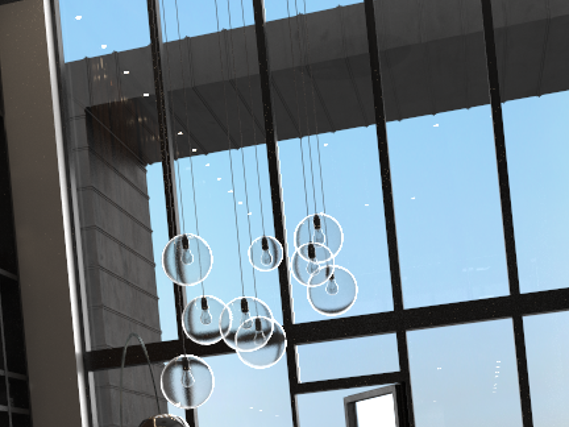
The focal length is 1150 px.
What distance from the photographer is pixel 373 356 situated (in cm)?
906

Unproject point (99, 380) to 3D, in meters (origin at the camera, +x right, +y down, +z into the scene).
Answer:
(-1.51, 1.33, 9.39)

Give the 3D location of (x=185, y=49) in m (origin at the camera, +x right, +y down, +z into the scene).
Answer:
(-0.82, -1.29, 9.87)

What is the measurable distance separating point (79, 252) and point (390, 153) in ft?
8.56

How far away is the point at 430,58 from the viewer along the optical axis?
9503 millimetres

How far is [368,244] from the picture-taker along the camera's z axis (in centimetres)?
926

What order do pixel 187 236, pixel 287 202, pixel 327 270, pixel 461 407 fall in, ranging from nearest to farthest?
pixel 327 270, pixel 187 236, pixel 461 407, pixel 287 202

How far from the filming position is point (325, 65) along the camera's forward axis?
379 inches

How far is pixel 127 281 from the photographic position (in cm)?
953

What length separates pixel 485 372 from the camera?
8.89m

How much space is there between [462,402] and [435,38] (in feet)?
9.16

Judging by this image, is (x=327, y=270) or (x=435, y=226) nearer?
(x=327, y=270)

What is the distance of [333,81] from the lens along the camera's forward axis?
960 cm

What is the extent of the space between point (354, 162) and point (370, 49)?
0.85m

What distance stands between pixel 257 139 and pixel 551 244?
2423 mm

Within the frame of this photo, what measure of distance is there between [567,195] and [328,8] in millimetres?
2374

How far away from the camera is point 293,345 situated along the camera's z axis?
9.08m

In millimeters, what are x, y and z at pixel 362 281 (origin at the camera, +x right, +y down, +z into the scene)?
(610, 529, 9207)

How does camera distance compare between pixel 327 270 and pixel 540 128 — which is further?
pixel 540 128

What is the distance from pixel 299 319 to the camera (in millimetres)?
9220

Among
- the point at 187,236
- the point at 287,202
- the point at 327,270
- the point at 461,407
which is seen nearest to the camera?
the point at 327,270

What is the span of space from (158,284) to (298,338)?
49.9 inches

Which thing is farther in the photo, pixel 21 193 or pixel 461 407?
pixel 21 193
